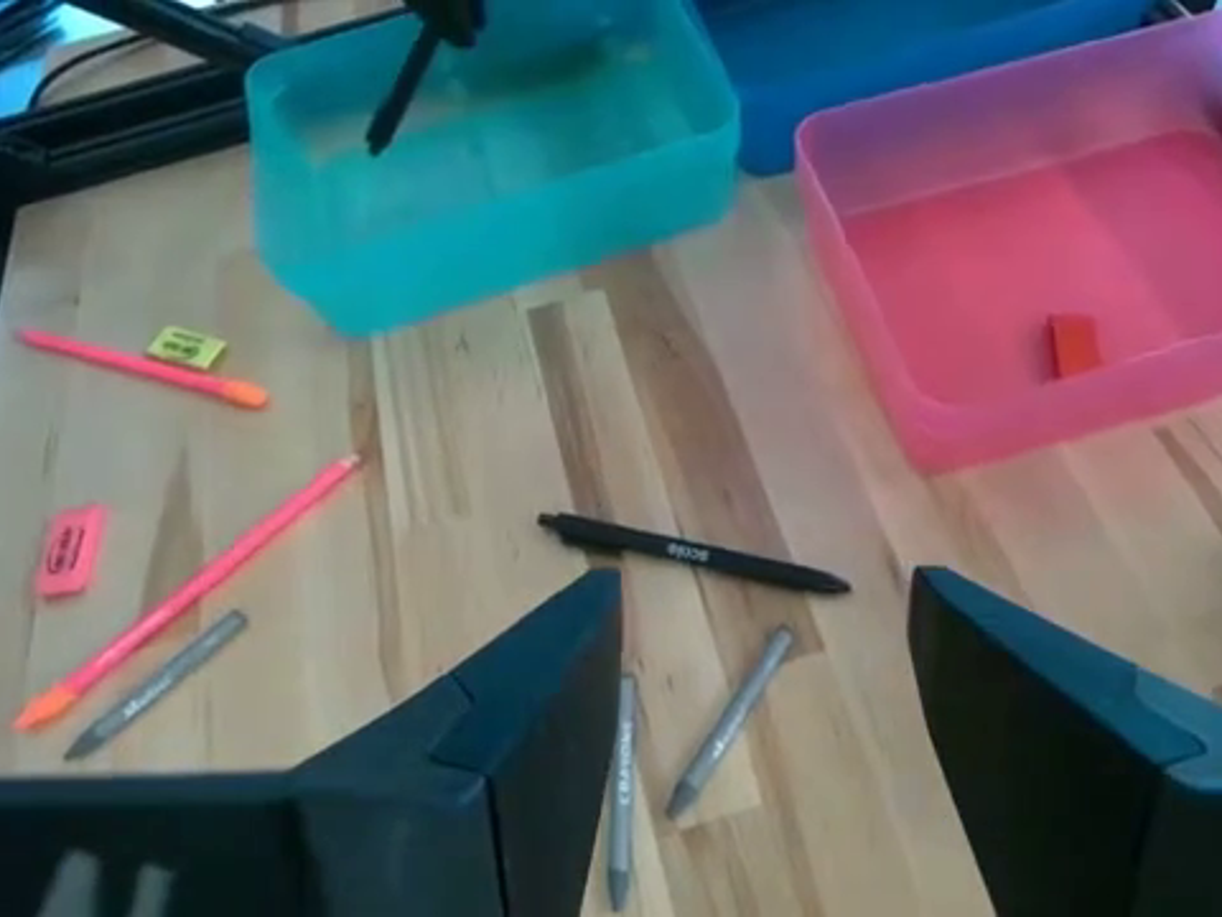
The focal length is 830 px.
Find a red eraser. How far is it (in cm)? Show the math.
Pixel: (80, 523)
Edges: (59, 595), (82, 506)
Size in the image = sqrt((82 - 59)^2 + (595 - 506)^2) = 92 px
Actual size ≈ 4.8 cm
Depth = focal length * actual size / size in the image = 830 * 4.8 / 92 = 43.3 cm
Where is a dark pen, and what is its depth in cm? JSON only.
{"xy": [584, 533], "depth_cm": 37.9}
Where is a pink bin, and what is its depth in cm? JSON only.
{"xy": [1154, 179], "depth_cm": 45.7}
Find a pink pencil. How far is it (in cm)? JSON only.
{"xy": [57, 699], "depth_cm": 36.4}
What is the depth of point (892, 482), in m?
0.384
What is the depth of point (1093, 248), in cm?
43.9
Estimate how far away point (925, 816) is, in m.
0.312
